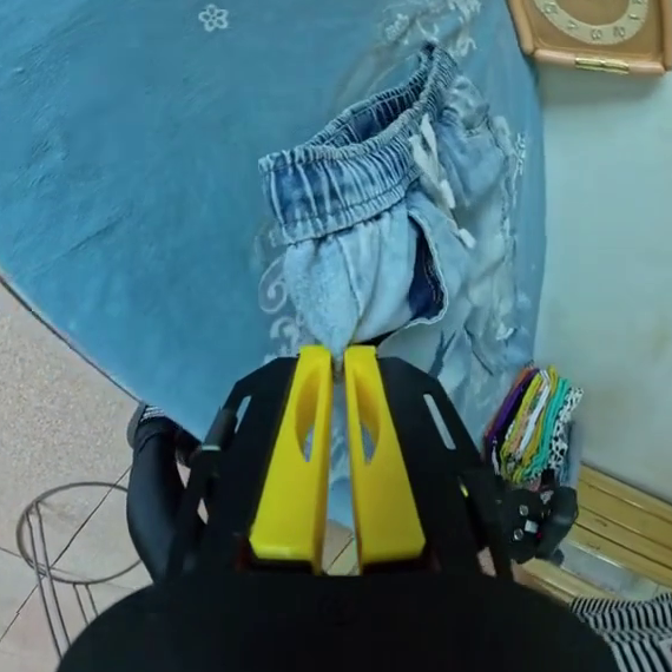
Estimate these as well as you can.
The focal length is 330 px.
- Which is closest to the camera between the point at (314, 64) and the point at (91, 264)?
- the point at (91, 264)
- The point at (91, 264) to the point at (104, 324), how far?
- about 5.5 centimetres
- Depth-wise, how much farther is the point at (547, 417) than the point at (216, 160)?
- about 100.9 centimetres
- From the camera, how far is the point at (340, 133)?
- about 34.9 centimetres
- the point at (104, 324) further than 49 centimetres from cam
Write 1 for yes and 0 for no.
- 0
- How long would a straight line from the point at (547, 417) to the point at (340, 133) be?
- about 146.6 centimetres
